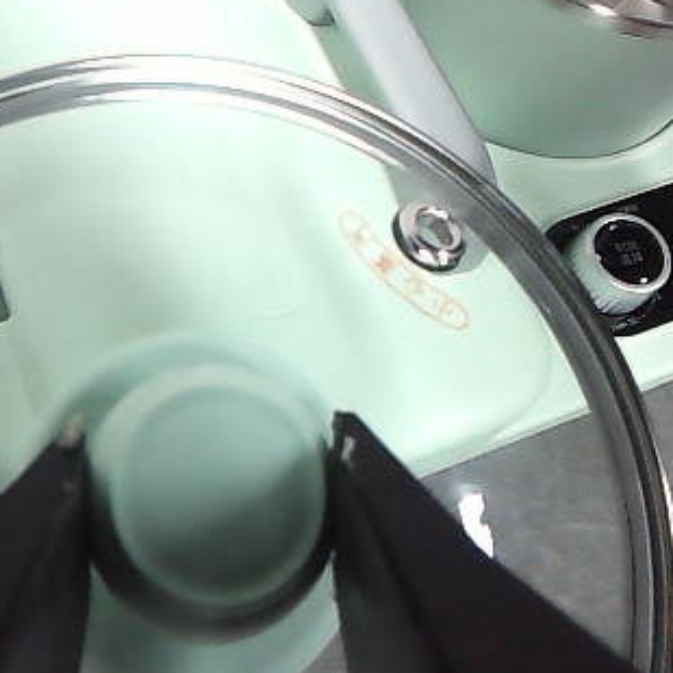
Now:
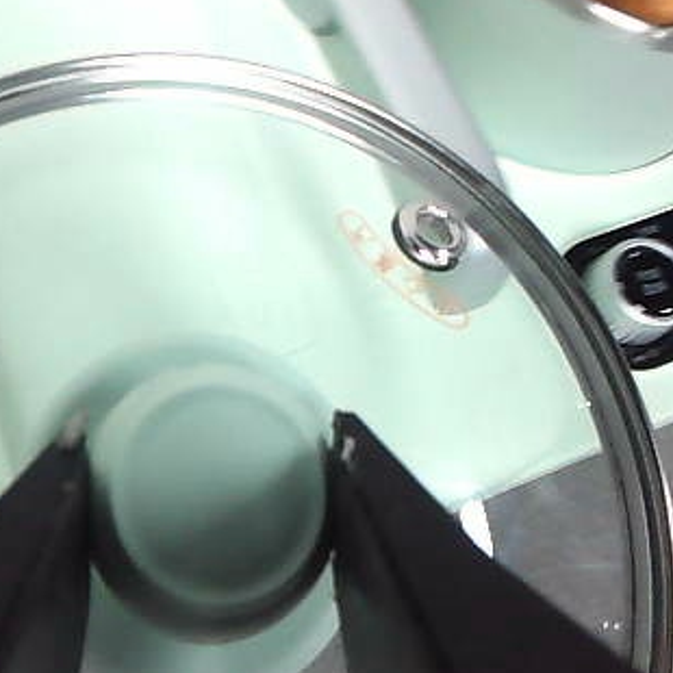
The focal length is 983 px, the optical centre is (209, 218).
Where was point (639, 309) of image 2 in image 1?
[618, 279]
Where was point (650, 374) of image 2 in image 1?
[630, 341]
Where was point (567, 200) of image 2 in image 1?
[552, 182]
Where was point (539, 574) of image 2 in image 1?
[529, 533]
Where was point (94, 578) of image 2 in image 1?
on the gripper
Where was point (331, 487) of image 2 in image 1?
on the gripper
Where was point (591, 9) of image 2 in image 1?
out of view
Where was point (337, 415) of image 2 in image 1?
on the gripper
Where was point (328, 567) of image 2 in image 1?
on the gripper
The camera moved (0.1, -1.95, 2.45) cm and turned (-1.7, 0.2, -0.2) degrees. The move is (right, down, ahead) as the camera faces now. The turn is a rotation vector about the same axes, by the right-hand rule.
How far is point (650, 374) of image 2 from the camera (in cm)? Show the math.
Same point in image 1: (630, 341)
Lens distortion: small
Corrected for the turn = (630, 341) rotated by (1.7, -0.2, 0.2) degrees = (624, 313)
Parallax in y = 313 − 374 = -61 px
Pixels from centre = 313 − 218 = 95 px
Depth = (focal length × move down − pixels from centre × move ahead) / parallax = (983 × (-1.95) − 95 × 2.45) / (-61) = (-1916.85 − 232.75) / (-61) = -2149.6 / (-61) = 35.2 cm
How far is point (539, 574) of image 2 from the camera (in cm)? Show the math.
Same point in image 1: (529, 533)
Lens distortion: small
Corrected for the turn = (529, 533) rotated by (1.7, -0.2, 0.2) degrees = (521, 502)
Parallax in y = 502 − 574 = -72 px
Pixels from centre = 502 − 218 = 284 px
Depth = (focal length × move down − pixels from centre × move ahead) / parallax = (983 × (-1.95) − 284 × 2.45) / (-72) = (-1916.85 − 695.8) / (-72) = -2612.65 / (-72) = 36.3 cm
